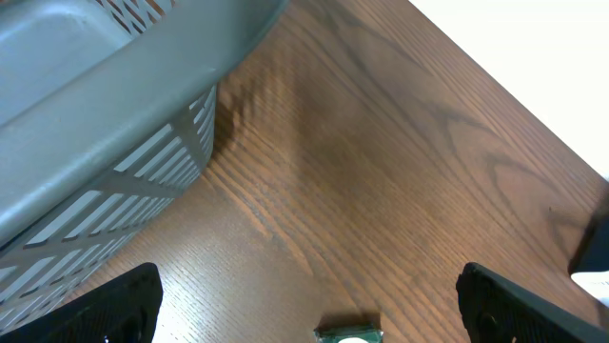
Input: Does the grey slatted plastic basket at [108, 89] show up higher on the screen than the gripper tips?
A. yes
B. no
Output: A.
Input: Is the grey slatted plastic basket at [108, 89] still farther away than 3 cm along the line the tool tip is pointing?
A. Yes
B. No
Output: B.
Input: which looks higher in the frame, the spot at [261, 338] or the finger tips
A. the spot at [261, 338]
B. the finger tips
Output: B.
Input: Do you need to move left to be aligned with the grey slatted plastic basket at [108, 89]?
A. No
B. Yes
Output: B.
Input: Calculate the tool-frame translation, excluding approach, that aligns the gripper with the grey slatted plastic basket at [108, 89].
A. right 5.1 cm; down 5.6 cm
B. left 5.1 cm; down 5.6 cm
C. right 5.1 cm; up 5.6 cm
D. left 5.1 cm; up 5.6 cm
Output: D.
